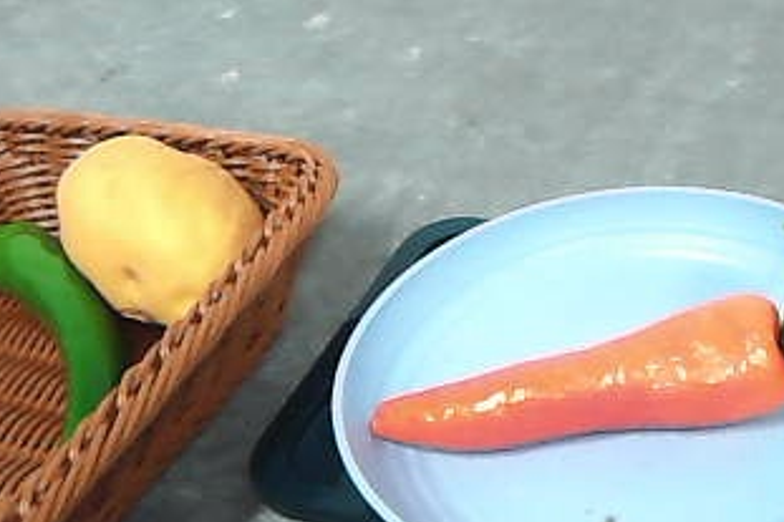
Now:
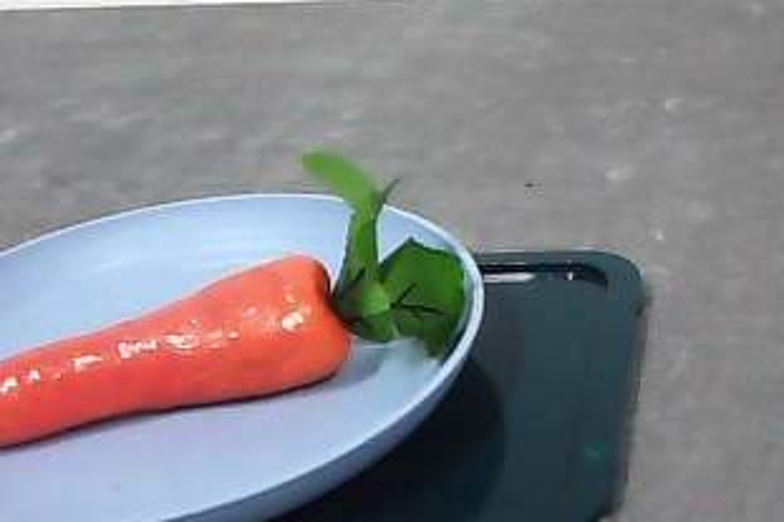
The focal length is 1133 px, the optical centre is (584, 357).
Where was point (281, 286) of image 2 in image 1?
[740, 330]
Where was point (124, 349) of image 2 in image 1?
[598, 379]
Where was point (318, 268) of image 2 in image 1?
[771, 308]
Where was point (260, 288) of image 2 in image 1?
[720, 329]
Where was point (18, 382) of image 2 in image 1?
[504, 399]
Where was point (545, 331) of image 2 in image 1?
out of view
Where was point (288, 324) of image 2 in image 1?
[744, 367]
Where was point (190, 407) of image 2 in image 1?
[640, 426]
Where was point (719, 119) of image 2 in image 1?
out of view
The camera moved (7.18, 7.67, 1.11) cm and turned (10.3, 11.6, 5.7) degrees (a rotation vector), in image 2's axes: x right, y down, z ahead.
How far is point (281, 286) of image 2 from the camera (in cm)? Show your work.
In image 1: (740, 330)
Lens distortion: small
Corrected for the turn = (740, 330) rotated by (-10.3, -11.6, -5.7) degrees = (517, 531)
Disparity in y = 531 − 286 = 245 px
Pixels from centre = 531 − 357 = 174 px
Depth = (focal length × move down − pixels from centre × move ahead) ÷ disparity = (1133 × 7.67 − 174 × 1.11) ÷ 245 = (8690.11 − 193.14) ÷ 245 = 8496.97 ÷ 245 = 34.7 cm
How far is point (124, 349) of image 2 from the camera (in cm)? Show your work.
In image 1: (598, 379)
Lens distortion: small
Corrected for the turn = (598, 379) rotated by (-10.3, -11.6, -5.7) degrees = (376, 599)
Disparity in x = 376 − 124 = 252 px
Pixels from centre = 376 − 584 = -208 px
Depth = (focal length × move right − pixels from centre × move ahead) ÷ disparity = (1133 × 7.18 − (-208) × 1.11) ÷ 252 = (8134.94 − (-230.88)) ÷ 252 = 8365.82 ÷ 252 = 33.2 cm
